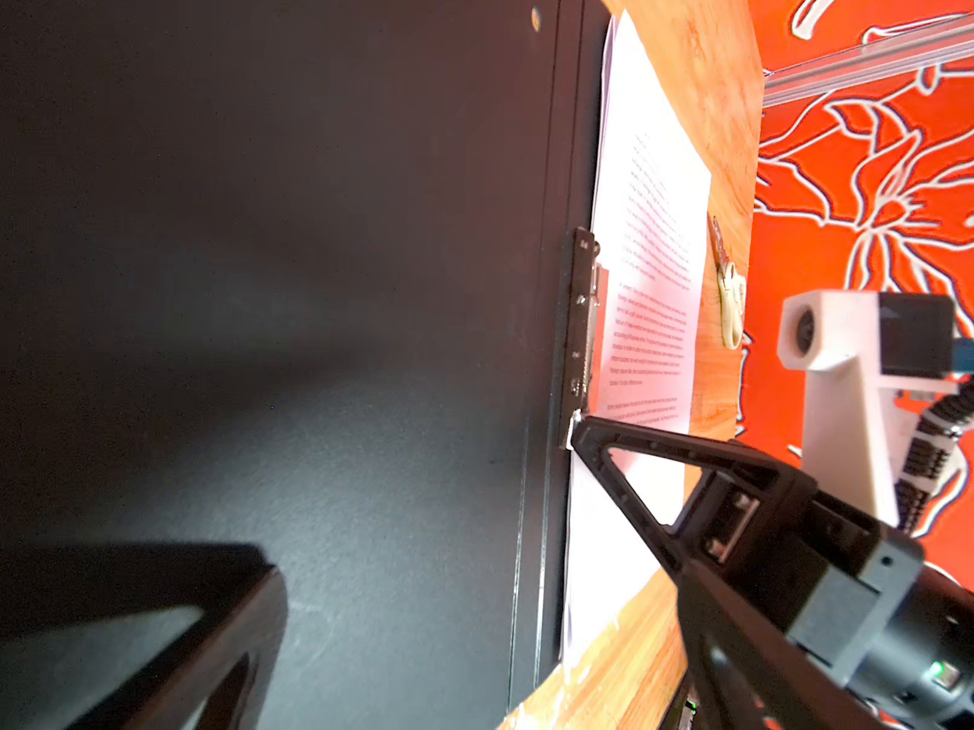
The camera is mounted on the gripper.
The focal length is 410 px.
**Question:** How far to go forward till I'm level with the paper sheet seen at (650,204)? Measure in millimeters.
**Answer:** 209 millimeters

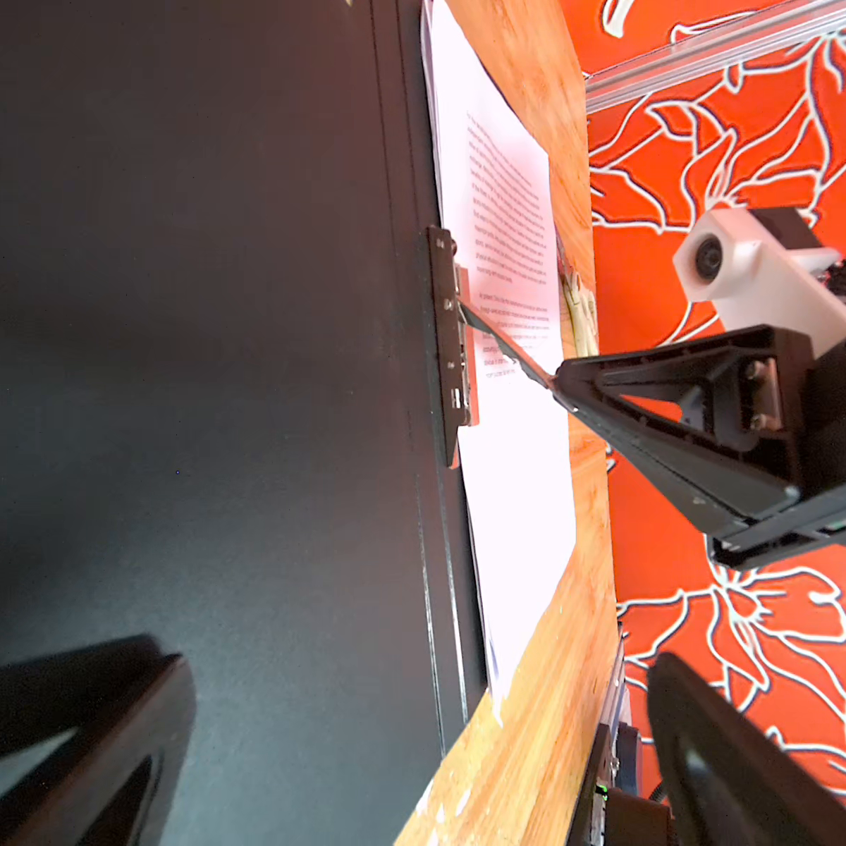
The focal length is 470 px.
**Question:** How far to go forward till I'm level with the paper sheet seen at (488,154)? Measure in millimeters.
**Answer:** 241 millimeters

